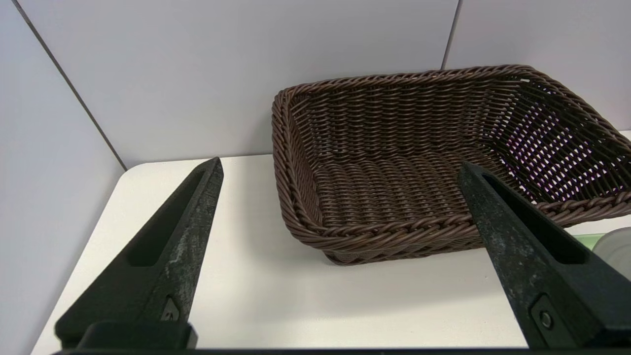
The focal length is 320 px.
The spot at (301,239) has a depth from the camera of 22 cm.
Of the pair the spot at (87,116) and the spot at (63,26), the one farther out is the spot at (87,116).
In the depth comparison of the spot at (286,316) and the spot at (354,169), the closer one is the spot at (286,316).
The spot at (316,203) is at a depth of 34 cm.
